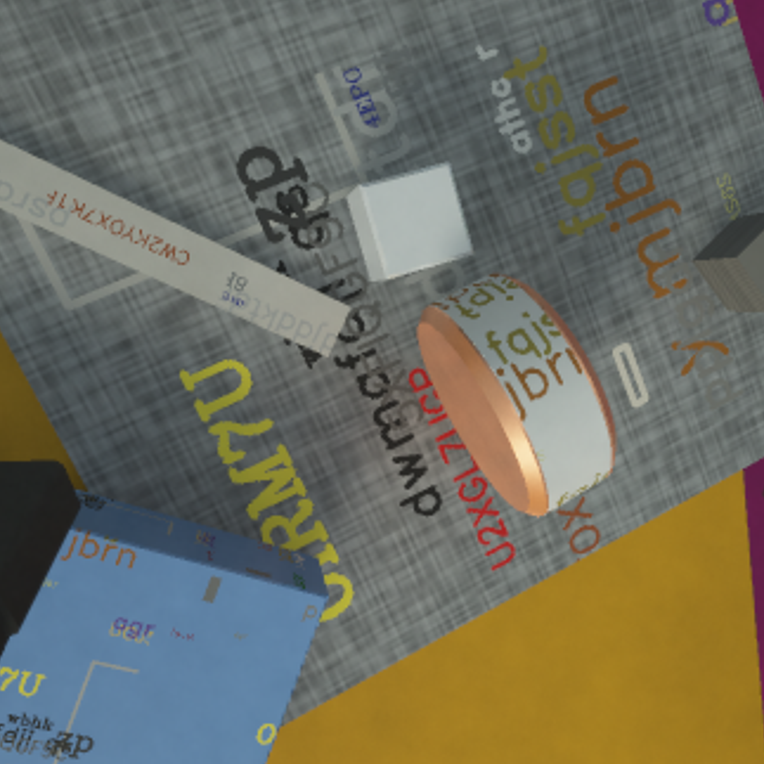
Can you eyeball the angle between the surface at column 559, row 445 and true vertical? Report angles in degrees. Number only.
77
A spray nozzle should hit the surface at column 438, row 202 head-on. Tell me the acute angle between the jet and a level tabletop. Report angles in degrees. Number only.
90
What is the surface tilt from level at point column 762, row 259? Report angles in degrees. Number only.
0
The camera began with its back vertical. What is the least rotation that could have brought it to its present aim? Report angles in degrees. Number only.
77
